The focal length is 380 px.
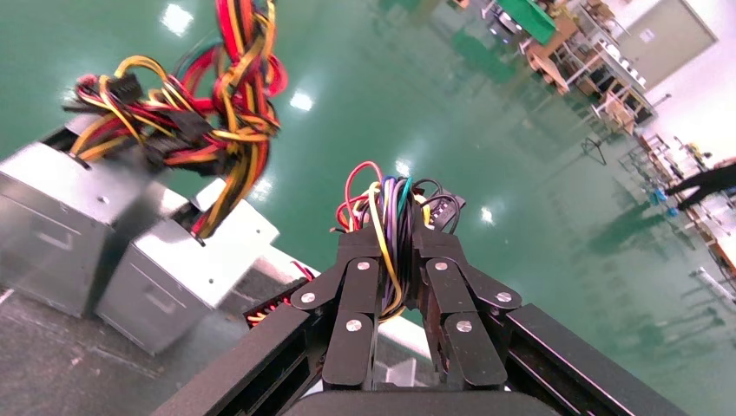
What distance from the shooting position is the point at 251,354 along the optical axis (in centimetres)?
8.1

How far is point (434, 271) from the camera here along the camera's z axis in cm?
11.0

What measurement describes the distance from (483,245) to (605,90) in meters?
4.52

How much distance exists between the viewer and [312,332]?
9.6cm

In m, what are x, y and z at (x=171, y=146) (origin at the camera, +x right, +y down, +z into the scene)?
(-0.129, -0.043, 0.244)

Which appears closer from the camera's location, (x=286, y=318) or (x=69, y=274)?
(x=286, y=318)

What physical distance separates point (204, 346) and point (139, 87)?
240mm

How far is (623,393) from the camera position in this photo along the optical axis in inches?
2.78

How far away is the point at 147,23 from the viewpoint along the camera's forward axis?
160.5 cm

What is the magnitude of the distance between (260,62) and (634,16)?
6462mm

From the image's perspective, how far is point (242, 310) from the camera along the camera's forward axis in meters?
0.41

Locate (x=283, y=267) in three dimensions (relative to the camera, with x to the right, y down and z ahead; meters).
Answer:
(-0.089, 0.056, 0.384)

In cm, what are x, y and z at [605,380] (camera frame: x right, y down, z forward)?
(4.6, 3.3, 7.4)

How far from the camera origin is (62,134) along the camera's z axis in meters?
0.25

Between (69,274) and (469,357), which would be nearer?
(469,357)

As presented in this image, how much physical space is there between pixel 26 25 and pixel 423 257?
1.82 meters

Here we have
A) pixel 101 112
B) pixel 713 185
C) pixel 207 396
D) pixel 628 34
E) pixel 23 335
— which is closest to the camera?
pixel 207 396

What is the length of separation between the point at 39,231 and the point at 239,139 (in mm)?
151

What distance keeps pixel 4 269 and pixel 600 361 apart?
1.264 feet

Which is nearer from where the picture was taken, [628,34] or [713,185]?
[713,185]

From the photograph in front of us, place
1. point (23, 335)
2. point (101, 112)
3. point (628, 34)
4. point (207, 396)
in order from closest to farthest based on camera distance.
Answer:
point (207, 396) < point (101, 112) < point (23, 335) < point (628, 34)

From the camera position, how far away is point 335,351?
8.1 centimetres

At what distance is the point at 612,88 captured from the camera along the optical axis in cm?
524.7
